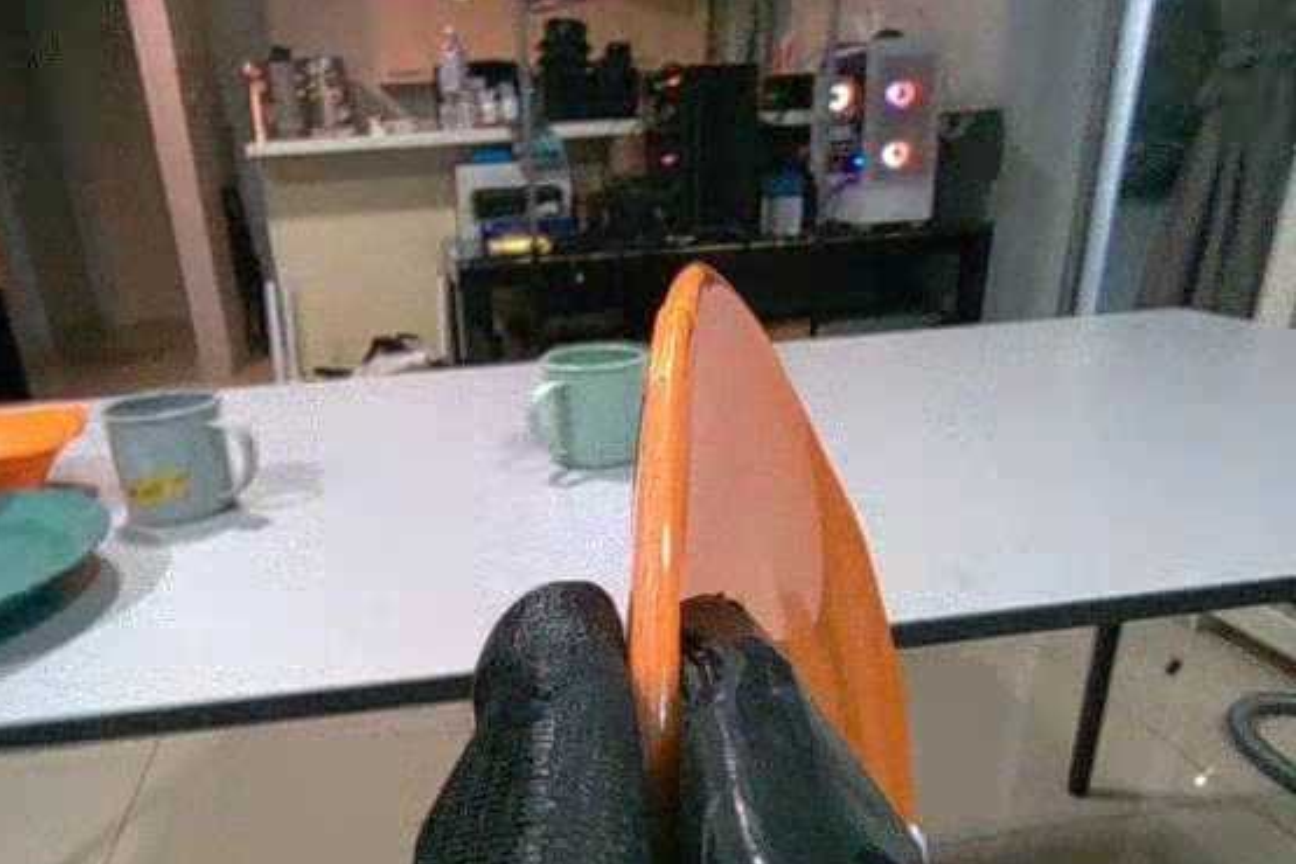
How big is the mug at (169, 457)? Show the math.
Actual span ≈ 9.3 cm
Opposite edges: (118, 470), (252, 436)
Span in the image = √((252 - 118)² + (470 - 436)²) = 138 px
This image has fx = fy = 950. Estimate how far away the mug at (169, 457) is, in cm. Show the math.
Distance from the camera = focal length · actual span / span in the image = 950 · 9.3 / 138 = 64.0 cm
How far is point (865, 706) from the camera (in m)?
0.21
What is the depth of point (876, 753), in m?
0.21
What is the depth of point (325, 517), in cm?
66.8
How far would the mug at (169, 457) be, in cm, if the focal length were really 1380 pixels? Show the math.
Distance from the camera = focal length · actual span / span in the image = 1380 · 9.3 / 138 = 93.0 cm
